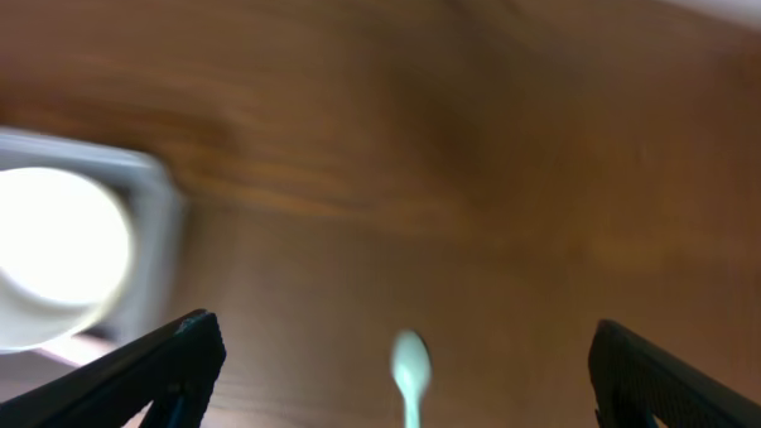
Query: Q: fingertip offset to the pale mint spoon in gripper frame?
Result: right: 8 millimeters, down: 210 millimeters and forward: 207 millimeters
